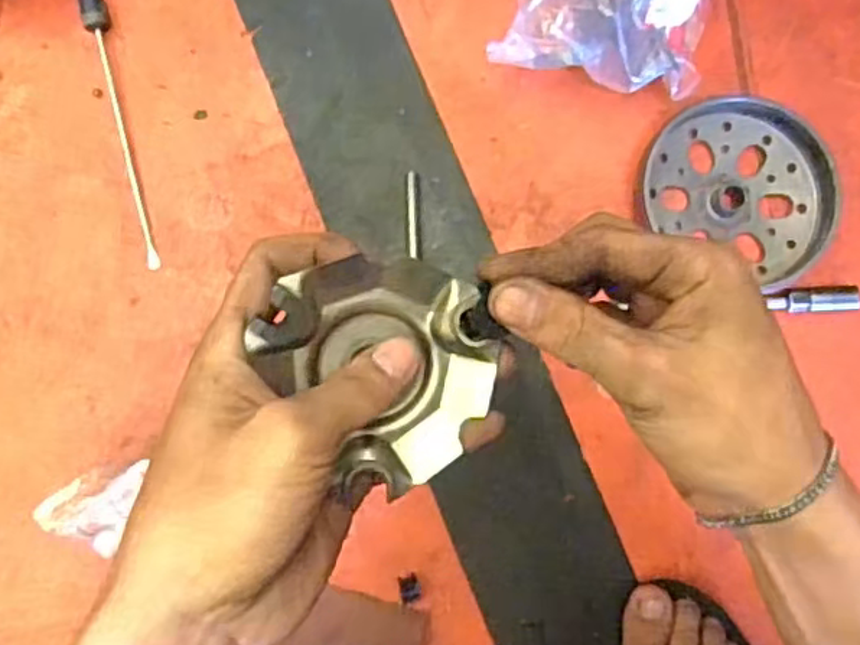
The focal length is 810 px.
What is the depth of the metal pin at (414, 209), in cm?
55.5
